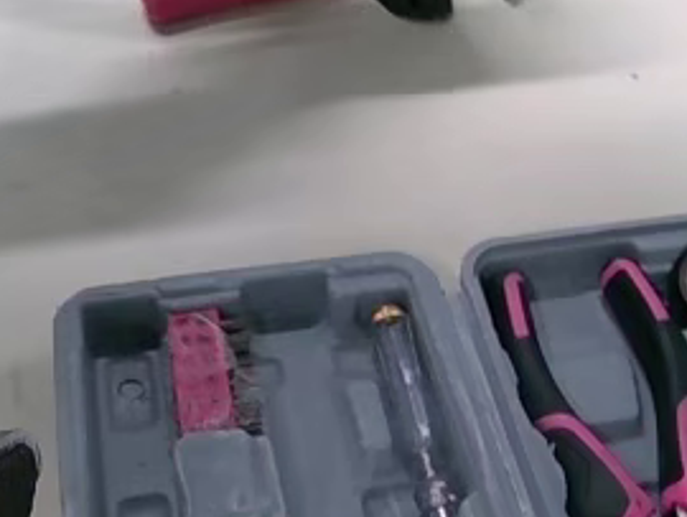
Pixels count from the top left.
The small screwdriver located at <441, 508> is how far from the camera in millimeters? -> 262 millimetres
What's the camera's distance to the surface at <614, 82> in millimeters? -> 449 millimetres
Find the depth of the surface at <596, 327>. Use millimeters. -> 319 millimetres
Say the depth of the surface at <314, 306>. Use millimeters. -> 311 millimetres
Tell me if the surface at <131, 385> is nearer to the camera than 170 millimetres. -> no
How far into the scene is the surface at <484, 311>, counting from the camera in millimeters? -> 303 millimetres
